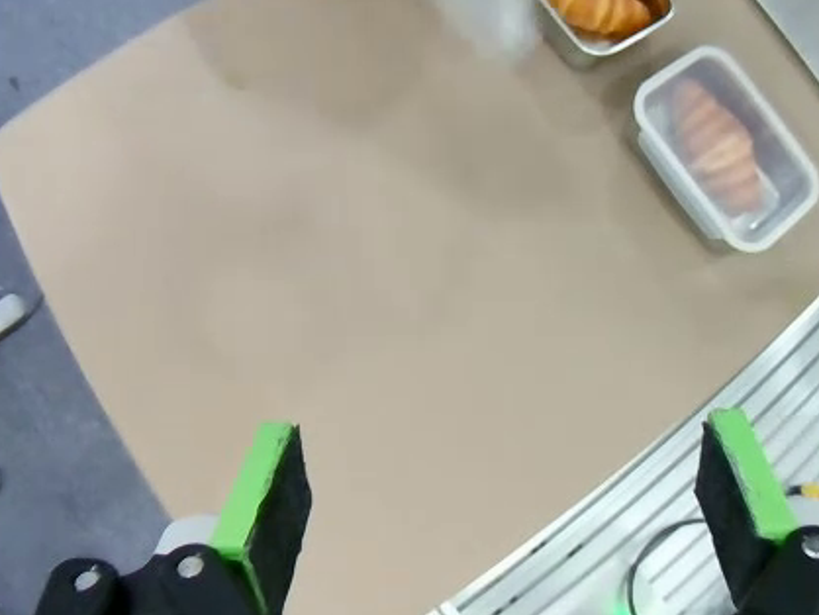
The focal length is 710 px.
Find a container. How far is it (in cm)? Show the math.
Pixel: (788, 173)
Edges: (662, 71), (784, 234)
Apparent size = sqrt((784 - 662)^2 + (234 - 71)^2) = 204 px
Real size ≈ 19.4 cm
Distance from the camera = focal length * real size / apparent size = 710 * 19.4 / 204 = 67.5 cm
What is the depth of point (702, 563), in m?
0.738
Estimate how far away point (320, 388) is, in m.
0.578
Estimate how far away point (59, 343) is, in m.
1.327
